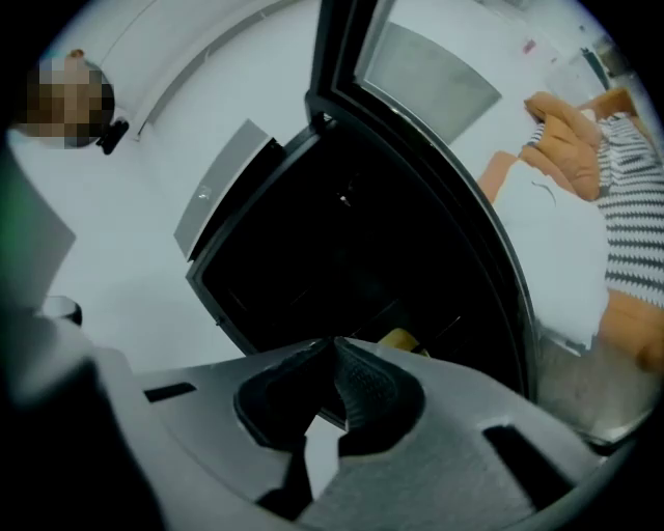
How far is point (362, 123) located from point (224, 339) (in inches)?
27.35

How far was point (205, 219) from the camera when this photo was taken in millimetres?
195

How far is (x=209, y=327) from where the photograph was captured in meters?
0.462

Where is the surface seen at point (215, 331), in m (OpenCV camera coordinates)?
(-0.438, 0.247, 0.470)

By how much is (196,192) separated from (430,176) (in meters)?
0.324

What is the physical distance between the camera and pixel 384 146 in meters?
0.125

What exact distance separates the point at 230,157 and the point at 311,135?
0.389ft

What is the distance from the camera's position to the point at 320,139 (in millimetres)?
178

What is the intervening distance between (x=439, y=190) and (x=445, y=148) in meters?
0.040

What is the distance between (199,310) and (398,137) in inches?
28.81

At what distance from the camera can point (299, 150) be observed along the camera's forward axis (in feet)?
0.602

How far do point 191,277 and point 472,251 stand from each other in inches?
15.97

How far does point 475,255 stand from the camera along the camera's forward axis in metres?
0.125

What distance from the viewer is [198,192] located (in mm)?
193

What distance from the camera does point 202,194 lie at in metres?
0.191

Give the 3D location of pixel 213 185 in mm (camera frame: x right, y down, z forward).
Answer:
(-181, -119, 185)

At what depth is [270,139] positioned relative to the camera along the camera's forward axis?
0.527ft

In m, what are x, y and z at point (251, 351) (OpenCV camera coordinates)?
(-0.133, 0.140, 0.216)
